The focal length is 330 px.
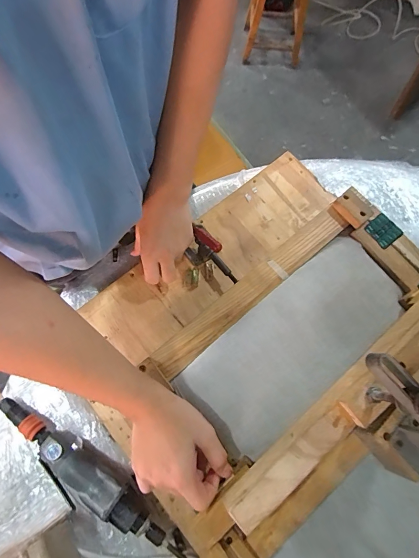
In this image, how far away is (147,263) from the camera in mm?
489

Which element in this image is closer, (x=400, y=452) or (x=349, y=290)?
(x=400, y=452)

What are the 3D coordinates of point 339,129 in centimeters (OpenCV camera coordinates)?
(65.4, -75.3, 168.4)

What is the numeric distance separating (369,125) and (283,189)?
4.669 ft

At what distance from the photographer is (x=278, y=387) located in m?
0.453

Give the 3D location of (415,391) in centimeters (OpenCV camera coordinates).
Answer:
(19.1, 10.4, 31.1)

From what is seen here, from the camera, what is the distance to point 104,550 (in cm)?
44.7

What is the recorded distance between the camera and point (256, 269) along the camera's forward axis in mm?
518

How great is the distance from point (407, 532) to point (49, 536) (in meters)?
0.475

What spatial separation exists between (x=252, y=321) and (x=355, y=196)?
26.1 centimetres

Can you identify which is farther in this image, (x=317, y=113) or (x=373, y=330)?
(x=317, y=113)

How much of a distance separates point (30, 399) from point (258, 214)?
0.472 metres

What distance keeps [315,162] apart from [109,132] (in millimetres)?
506

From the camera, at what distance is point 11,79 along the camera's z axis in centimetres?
18.1

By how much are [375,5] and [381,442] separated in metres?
2.530

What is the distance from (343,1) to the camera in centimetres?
205.4

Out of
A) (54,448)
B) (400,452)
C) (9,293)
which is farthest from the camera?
(54,448)

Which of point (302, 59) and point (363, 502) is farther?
point (302, 59)

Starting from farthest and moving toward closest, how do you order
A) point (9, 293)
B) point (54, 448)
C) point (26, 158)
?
point (54, 448), point (9, 293), point (26, 158)

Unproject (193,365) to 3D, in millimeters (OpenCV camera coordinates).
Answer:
(-22, 120, 466)

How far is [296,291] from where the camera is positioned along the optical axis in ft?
1.611

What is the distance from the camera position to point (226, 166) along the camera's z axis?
57.53 inches

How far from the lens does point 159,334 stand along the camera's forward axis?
52.2 cm
